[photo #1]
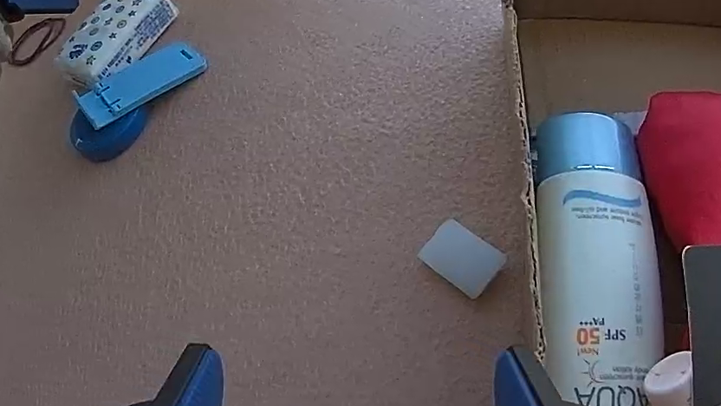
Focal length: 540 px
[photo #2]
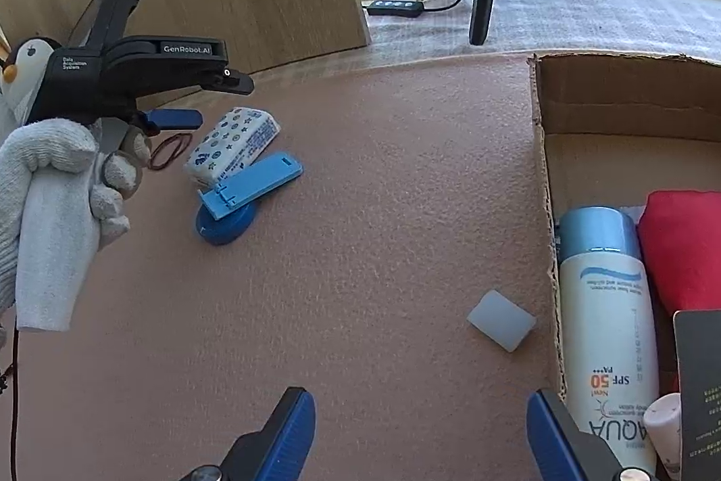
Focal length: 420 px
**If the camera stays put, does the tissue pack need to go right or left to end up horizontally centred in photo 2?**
Right.

